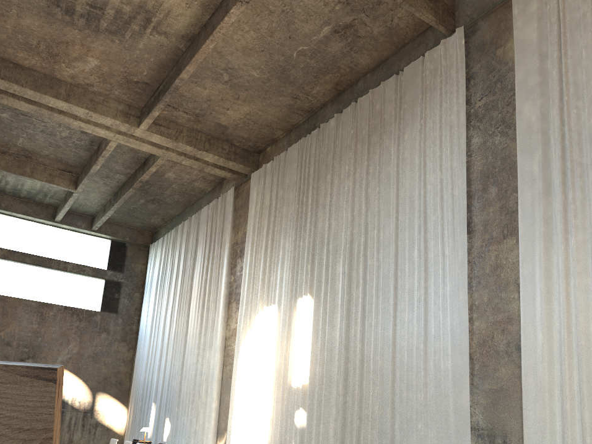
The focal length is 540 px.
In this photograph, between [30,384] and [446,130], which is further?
[446,130]

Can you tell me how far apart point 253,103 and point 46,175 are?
8.36m

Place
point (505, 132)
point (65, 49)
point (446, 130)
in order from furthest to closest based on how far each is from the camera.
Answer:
point (65, 49), point (446, 130), point (505, 132)

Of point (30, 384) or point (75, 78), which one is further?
point (75, 78)

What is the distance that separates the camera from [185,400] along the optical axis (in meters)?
16.3

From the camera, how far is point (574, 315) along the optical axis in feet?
22.9

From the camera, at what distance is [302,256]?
12809 millimetres

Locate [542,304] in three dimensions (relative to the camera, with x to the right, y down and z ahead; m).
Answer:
(3.34, 1.12, 7.34)

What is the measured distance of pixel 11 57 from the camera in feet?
43.1

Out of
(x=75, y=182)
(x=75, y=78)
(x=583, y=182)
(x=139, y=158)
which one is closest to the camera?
(x=583, y=182)

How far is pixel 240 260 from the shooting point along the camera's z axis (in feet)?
52.2

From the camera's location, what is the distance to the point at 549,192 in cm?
789

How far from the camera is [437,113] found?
33.7 feet

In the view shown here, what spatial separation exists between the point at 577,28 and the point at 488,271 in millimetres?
3660

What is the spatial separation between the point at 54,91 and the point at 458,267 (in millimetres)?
10475

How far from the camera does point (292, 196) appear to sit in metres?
14.0

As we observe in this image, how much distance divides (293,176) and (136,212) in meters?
9.79

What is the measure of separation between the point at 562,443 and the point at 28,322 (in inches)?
757

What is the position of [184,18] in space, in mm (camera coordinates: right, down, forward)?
(-2258, -4063, 11604)

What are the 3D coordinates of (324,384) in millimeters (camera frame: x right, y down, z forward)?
(587, 3295, 10741)

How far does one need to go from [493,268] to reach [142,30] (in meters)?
8.62

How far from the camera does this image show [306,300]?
1222 centimetres

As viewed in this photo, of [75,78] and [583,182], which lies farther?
[75,78]
